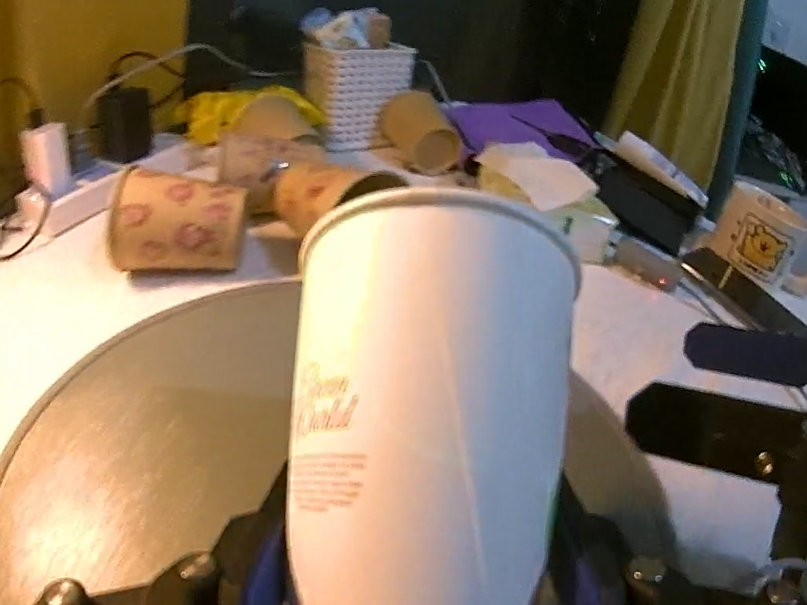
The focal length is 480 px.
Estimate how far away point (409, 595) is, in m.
0.071
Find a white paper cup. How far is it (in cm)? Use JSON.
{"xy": [436, 317], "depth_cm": 8.4}
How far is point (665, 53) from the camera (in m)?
0.800
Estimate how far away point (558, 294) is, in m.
0.096
